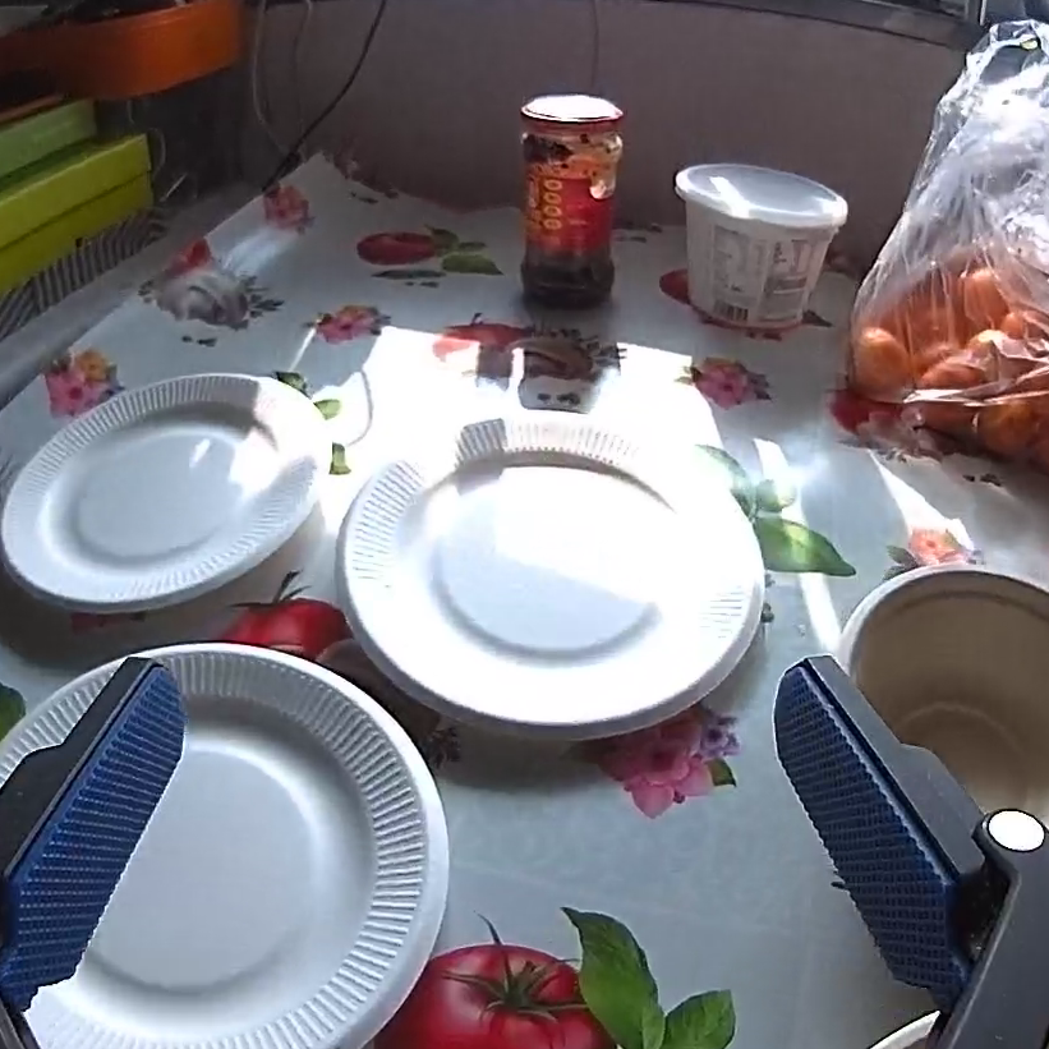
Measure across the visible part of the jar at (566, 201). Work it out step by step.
True span ≈ 5.9 cm
Opposite edges: (524, 201), (613, 201)
Span in the image = 613 - 524 = 89 px
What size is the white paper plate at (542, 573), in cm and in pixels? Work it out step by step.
True span ≈ 17.5 cm
Opposite edges: (338, 545), (760, 602)
Span in the image = √((760 - 338)² + (602 - 545)²) = 426 px
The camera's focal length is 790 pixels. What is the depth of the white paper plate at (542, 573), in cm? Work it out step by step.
Distance = focal length × true span / span in the image = 790 × 17.5 / 426 = 32.5 cm
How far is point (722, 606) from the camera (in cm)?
30.3
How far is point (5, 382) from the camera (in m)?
0.502
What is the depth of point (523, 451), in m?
0.379
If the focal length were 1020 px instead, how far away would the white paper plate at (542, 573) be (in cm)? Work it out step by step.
Distance = focal length × true span / span in the image = 1020 × 17.5 / 426 = 41.9 cm
